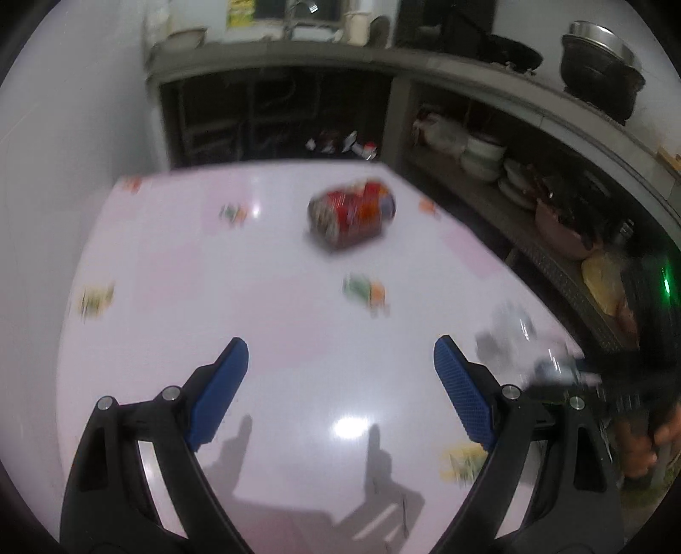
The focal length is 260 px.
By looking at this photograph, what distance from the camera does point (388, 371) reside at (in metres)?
0.200

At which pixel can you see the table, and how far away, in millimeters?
(170, 264), 249 millimeters

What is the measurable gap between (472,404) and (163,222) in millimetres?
389

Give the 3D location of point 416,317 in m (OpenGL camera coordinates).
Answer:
(0.070, -0.044, -0.242)

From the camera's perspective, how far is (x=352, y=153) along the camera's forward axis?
3.483ft

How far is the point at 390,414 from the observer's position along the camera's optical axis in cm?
17.4

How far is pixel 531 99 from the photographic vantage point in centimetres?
39.3

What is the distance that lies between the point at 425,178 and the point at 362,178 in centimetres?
85.4

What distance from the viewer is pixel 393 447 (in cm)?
15.5

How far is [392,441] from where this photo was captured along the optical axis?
0.158 meters

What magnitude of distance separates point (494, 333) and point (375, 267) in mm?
150

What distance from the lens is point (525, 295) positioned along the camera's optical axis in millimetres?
279

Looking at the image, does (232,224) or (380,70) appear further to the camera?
(380,70)

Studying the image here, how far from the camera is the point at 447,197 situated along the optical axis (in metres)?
1.228

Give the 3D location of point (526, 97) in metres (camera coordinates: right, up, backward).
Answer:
(0.441, 0.419, -0.403)

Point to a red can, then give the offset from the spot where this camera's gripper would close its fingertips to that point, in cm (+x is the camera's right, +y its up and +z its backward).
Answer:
(353, 214), offset (1.1, 9.4, -13.2)

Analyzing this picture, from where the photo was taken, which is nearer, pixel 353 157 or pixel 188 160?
pixel 353 157

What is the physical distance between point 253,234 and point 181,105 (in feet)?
4.261

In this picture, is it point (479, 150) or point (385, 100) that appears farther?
point (385, 100)
